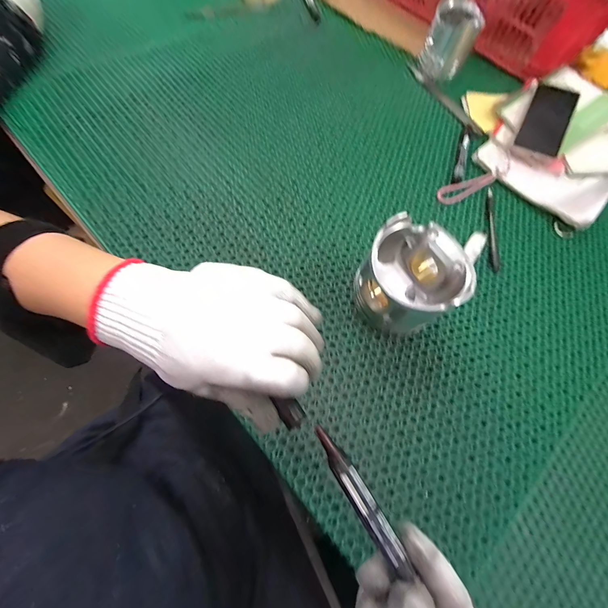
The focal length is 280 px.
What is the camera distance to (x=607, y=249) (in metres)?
0.445

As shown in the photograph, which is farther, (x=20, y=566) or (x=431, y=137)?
(x=431, y=137)

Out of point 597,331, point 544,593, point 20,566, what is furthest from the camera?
point 597,331

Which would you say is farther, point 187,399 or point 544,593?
point 187,399

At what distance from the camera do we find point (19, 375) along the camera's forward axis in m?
0.820

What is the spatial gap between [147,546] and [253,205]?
0.392 meters

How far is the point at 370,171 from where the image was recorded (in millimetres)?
463

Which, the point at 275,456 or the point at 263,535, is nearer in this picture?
the point at 275,456

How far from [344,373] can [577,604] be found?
31.2 centimetres

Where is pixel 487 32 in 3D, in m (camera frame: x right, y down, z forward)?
(0.380, -0.563, 0.582)

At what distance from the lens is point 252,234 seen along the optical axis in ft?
1.316

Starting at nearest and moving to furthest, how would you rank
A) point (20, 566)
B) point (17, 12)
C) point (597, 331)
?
point (20, 566), point (597, 331), point (17, 12)

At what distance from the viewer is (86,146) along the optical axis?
43.7cm

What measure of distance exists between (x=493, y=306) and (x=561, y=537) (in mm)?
262

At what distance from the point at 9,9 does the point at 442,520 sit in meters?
0.897

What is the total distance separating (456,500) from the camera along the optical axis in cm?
29.9

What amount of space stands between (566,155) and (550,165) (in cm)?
4.5

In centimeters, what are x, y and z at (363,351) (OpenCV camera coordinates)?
(7.5, 5.9, 35.2)

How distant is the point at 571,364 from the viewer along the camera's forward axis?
367 millimetres

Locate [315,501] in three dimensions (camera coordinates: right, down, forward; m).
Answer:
(0.011, 0.203, 0.289)

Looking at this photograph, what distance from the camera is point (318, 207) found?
431mm

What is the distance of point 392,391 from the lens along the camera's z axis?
336 millimetres

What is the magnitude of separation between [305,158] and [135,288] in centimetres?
38.3
